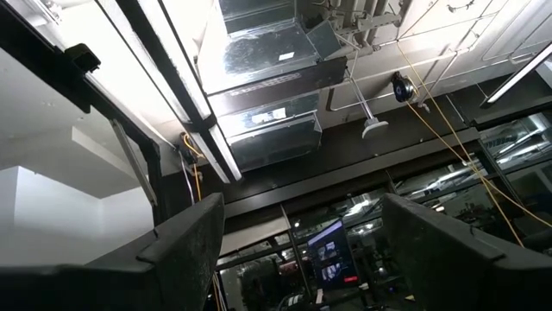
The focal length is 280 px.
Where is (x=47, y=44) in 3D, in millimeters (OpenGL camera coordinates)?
(-455, 215, -538)

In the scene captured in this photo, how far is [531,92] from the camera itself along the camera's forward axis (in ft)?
13.313

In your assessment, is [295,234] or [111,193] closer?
[111,193]

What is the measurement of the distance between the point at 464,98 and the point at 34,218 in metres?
5.294

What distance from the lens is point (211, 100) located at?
2200 mm

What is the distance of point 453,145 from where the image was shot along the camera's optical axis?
386.4cm

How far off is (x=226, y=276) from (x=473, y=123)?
13.212ft

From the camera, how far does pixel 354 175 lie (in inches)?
146.58

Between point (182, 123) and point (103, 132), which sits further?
point (103, 132)

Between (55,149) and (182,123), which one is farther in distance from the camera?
(55,149)

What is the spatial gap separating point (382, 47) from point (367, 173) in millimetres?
1639

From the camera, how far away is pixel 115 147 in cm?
287.6

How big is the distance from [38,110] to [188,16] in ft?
4.991

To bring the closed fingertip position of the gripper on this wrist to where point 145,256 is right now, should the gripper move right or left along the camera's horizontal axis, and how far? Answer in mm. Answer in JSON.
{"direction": "left", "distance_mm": 41}

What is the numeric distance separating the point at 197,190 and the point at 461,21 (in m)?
3.468

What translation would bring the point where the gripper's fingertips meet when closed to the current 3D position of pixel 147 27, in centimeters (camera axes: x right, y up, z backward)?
(-48.7, 47.5, -88.0)

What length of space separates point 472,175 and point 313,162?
7.584 feet

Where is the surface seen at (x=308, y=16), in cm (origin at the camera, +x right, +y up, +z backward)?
(16.1, 82.2, -165.3)

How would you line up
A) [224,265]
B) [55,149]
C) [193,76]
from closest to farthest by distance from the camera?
[193,76] < [55,149] < [224,265]

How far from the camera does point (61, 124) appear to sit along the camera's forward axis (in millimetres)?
2388

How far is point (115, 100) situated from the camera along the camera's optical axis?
76.7 centimetres

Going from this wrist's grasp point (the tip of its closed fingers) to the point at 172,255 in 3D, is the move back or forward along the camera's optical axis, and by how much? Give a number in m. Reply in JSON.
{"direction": "back", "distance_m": 0.043}

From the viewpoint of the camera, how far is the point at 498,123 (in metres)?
4.125

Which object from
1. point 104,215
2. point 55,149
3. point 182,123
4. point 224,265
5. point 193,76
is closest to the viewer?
point 193,76

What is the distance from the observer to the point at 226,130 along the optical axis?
8.634 ft

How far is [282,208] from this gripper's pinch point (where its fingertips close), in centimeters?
368.4

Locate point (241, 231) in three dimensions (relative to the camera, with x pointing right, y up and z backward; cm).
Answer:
(-51.8, -101.0, -368.0)
